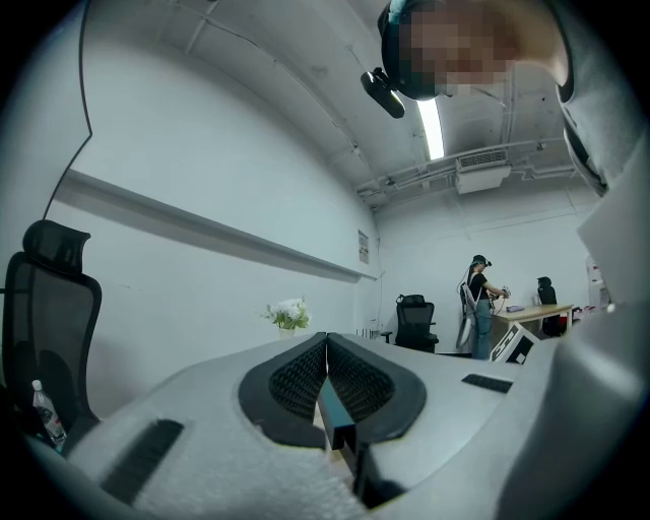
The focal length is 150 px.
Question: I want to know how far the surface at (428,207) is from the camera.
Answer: 257 centimeters

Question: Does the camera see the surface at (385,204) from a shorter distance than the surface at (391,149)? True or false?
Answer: false

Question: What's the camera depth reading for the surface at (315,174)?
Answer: 177 centimeters

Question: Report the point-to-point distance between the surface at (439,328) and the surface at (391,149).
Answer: 302 centimeters

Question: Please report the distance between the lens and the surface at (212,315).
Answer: 86 centimeters

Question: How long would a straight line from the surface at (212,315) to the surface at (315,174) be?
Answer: 181 centimeters

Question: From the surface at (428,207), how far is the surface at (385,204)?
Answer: 89 centimeters

